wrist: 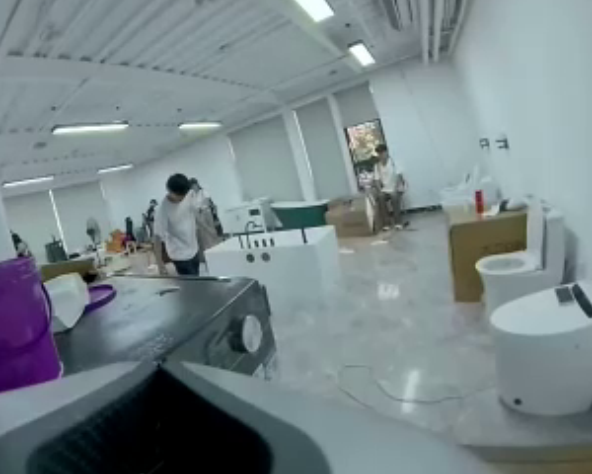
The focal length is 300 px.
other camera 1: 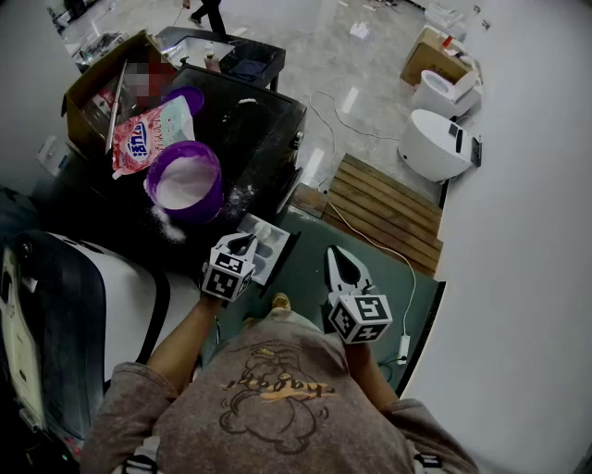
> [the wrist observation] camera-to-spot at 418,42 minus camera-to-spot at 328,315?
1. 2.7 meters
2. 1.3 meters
2
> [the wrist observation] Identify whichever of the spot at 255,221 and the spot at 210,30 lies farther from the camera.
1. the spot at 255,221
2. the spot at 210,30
1
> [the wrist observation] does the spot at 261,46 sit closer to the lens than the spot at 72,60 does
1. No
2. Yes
1
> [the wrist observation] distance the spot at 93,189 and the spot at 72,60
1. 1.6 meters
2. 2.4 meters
2
